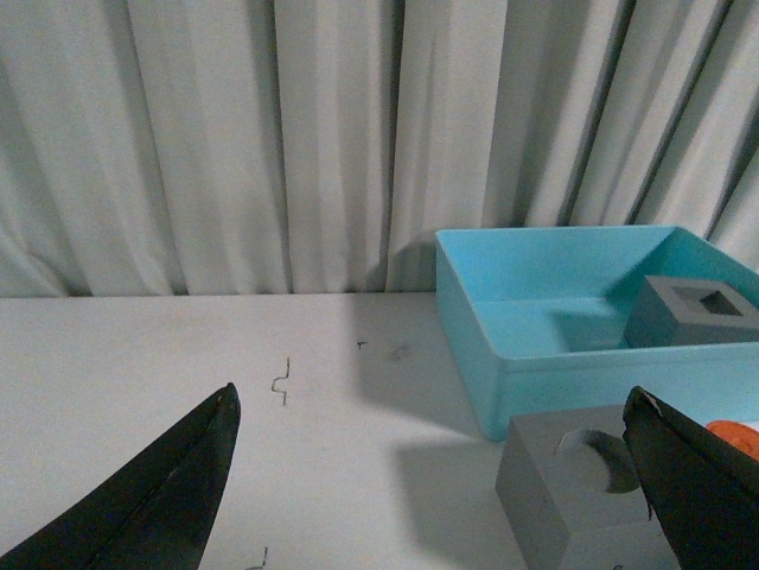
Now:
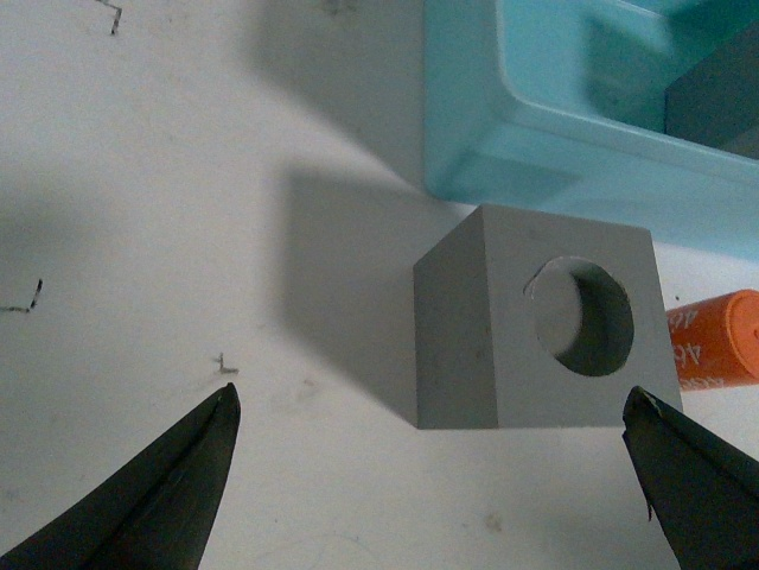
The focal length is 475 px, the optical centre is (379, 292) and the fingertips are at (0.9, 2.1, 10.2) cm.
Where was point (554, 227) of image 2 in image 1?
[559, 416]
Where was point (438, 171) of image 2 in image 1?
[486, 421]
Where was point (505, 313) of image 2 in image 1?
[548, 468]
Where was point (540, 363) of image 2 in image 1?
[583, 492]
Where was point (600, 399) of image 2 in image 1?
[633, 504]
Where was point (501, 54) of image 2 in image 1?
[489, 342]
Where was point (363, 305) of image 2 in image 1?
[470, 521]
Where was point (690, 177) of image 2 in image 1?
[654, 368]
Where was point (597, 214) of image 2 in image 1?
[588, 405]
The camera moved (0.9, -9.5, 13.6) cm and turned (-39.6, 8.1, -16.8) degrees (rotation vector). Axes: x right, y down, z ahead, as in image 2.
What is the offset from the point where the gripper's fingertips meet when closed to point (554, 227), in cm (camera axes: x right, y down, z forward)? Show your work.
In image 1: (559, 416)
Lens distortion: small
With the camera's turn undone = (559, 416) rotated by (39.6, -8.1, 16.8) degrees = (496, 117)
Parallax in y = 117 - 227 = -110 px
Pixels from centre = 117 - 292 = -175 px
Depth = (focal length · move down - pixels from centre · move ahead) / parallax = (475 · (-9.5) - (-175) · 13.6) / (-110) = (-4512.5 - (-2380)) / (-110) = -2132.5 / (-110) = 19.4 cm
Right of the camera = (x - centre x) · depth / focal length = (554 - 379) · 19.4 / 475 = 7.1 cm
Down from the camera = (y - centre y) · depth / focal length = (227 - 292) · 19.4 / 475 = -2.7 cm
Offset = (right, down, depth) - fingertips = (7.1, -2.7, 19.4) - (0.9, 2.1, 10.2) = (6.2, -4.8, 9.2) cm
Between the fingers? no
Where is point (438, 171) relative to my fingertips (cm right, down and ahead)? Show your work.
In image 1: (486, 421)
Lens distortion: small
With the camera's turn undone = (486, 421) rotated by (39.6, -8.1, 16.8) degrees = (426, 99)
Parallax in y = 99 - 171 = -72 px
Pixels from centre = 99 - 292 = -193 px
Depth = (focal length · move down - pixels from centre · move ahead) / parallax = (475 · (-9.5) - (-193) · 13.6) / (-72) = (-4512.5 - (-2624.8)) / (-72) = -1887.7 / (-72) = 26.2 cm
Right of the camera = (x - centre x) · depth / focal length = (438 - 379) · 26.2 / 475 = 3.3 cm
Down from the camera = (y - centre y) · depth / focal length = (171 - 292) · 26.2 / 475 = -6.7 cm
Offset = (right, down, depth) - fingertips = (3.3, -6.7, 26.2) - (0.9, 2.1, 10.2) = (2.4, -8.8, 16.0) cm
Between the fingers? no
